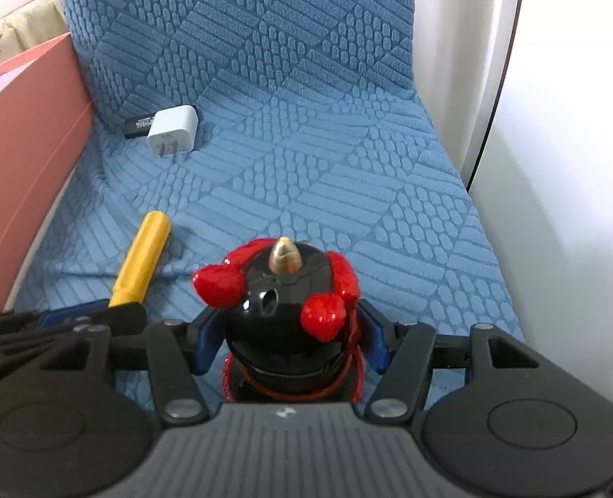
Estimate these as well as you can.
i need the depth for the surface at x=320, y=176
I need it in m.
0.257 m
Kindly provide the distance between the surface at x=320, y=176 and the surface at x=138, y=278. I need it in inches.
5.9 in
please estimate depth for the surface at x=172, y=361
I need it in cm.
7.2 cm
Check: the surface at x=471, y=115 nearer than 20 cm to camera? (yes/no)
no
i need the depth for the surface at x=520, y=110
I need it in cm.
29.0 cm
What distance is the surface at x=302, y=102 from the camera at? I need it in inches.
12.7 in
